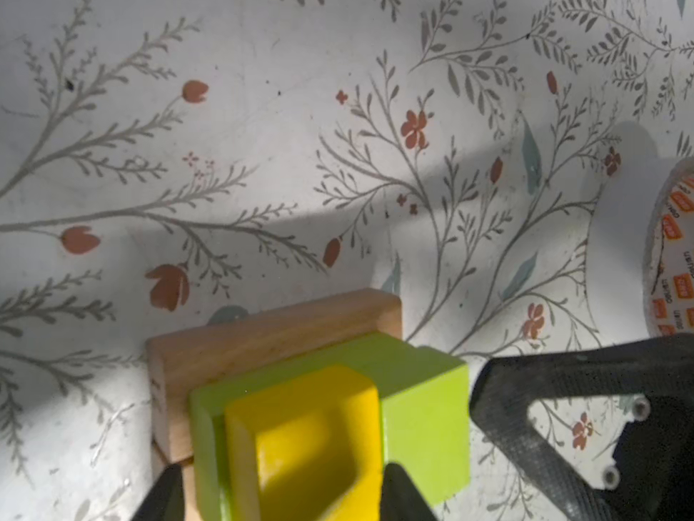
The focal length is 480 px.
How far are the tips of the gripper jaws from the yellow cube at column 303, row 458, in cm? My estimate: 0.9 cm.
